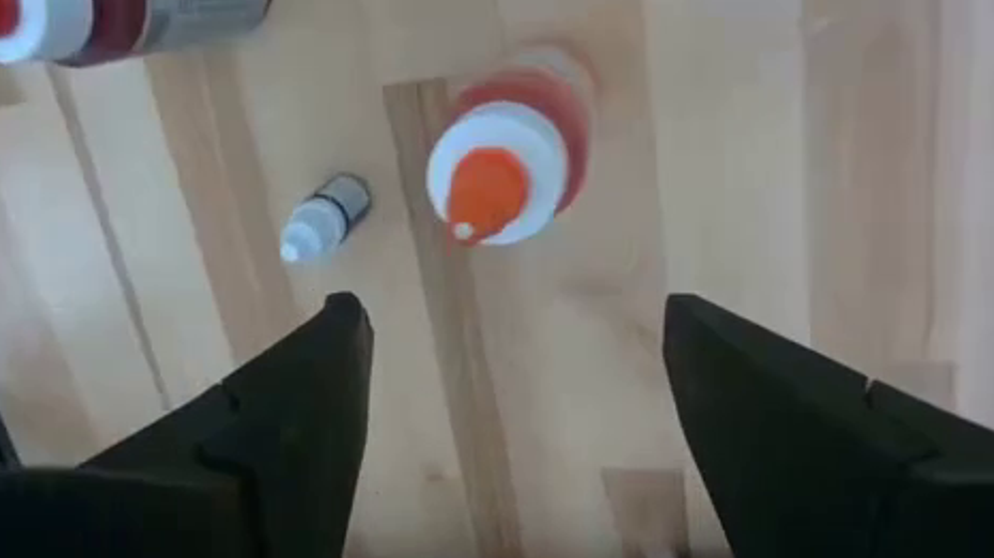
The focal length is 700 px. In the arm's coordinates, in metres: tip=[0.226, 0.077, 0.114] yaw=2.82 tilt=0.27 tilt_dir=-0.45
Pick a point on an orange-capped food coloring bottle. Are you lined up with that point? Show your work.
Orange-capped food coloring bottle: at (499, 167)
Going straight down, the gripper lands at: (590, 135)
Gap right in the picture ≈ -0.009 m
Gap up in the picture ≈ 0.017 m, after correcting for the viewing angle (in raw pixels, the point is below the landing spot)
Picture right, in the arm's axes = (cos(yaw), sin(yaw)) = (cos(2.82), sin(2.82)) = (-0.949, 0.316)
Picture up, in the arm's axes = (-sin(yaw), cos(yaw)) = (-0.316, -0.949)
Move = gap right × picture right + gap up × picture up = -0.009 × (-0.949, 0.316) + 0.017 × (-0.316, -0.949) = (0.003, -0.019) m
Target = tip + move = (0.226, 0.077) + (0.003, -0.019) = (0.229, 0.058) m
Distance to move = √(0.003² + (-0.019)²) = 0.019 m
Lined up (within 0.02 m)? 0.019 < 0.02, so yes
